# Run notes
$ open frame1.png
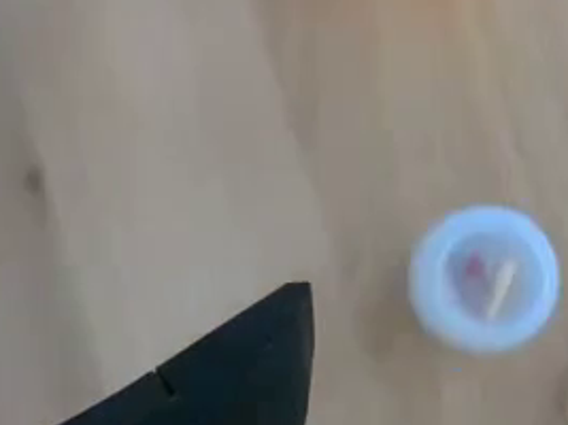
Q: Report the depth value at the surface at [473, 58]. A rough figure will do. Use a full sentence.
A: From the look of it, the surface at [473, 58] is 21 centimetres from the camera.
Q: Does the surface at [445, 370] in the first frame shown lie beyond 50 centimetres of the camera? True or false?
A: False.
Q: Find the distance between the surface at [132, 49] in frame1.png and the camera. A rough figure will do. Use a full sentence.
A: The surface at [132, 49] in frame1.png sits 23 centimetres from the camera.
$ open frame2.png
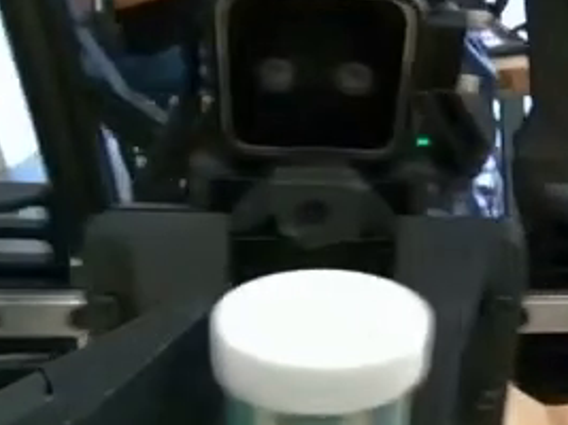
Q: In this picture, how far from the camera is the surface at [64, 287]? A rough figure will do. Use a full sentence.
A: Measured from the camera, the surface at [64, 287] is 17 centimetres away.
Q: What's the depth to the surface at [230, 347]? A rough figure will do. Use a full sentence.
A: The surface at [230, 347] appears at a camera distance of 8 centimetres.
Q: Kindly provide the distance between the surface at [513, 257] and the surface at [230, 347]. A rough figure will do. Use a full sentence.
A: The estimated distance from the surface at [230, 347] to the surface at [513, 257] is 8 centimetres.
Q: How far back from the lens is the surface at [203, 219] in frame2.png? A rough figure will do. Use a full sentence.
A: The surface at [203, 219] in frame2.png lies at roughly 14 centimetres from the camera.
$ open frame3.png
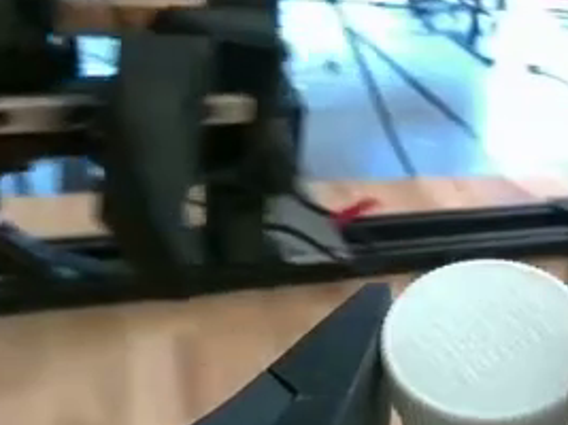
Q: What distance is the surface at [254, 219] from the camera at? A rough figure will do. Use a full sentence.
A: The camera is separated from the surface at [254, 219] by 55 centimetres.
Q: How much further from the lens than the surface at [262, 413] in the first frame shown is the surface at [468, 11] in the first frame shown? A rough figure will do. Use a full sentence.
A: The offset in depth of the surface at [468, 11] in the first frame shown relative to the surface at [262, 413] in the first frame shown is 13 centimetres.
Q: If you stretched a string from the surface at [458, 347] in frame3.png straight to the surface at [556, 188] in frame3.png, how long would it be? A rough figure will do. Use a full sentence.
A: The surface at [556, 188] in frame3.png lies at a distance from the surface at [458, 347] in frame3.png of about 72 centimetres.
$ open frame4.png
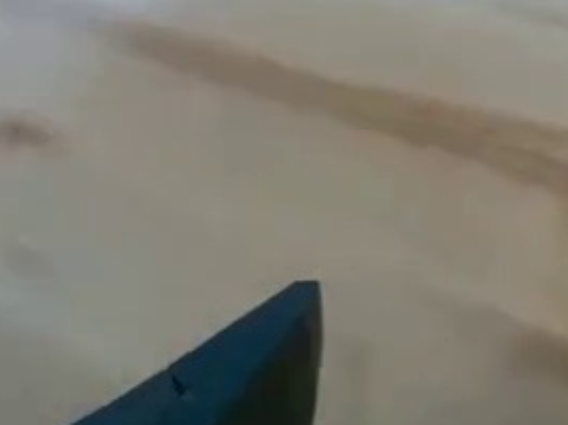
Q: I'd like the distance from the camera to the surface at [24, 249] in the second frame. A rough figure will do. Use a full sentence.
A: From the look of it, the surface at [24, 249] in the second frame is 17 centimetres from the camera.
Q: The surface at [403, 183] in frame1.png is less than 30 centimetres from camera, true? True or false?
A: True.
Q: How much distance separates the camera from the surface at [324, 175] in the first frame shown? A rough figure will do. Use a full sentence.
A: The surface at [324, 175] in the first frame shown has a depth from the camera of 21 centimetres.
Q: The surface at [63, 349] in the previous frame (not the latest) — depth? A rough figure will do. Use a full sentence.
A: From the lens, the surface at [63, 349] in the previous frame (not the latest) is about 50 centimetres away.
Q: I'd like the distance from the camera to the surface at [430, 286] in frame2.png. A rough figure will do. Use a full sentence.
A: The depth of the surface at [430, 286] in frame2.png is 13 centimetres.
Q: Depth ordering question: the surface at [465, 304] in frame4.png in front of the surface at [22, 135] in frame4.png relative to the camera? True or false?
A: True.
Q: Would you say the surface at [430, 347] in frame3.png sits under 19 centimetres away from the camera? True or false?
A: True.
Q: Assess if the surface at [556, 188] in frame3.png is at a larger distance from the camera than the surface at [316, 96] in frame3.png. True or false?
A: False.
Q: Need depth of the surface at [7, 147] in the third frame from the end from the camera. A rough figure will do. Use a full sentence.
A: Relative to the camera, the surface at [7, 147] in the third frame from the end sits at a depth of 385 centimetres.
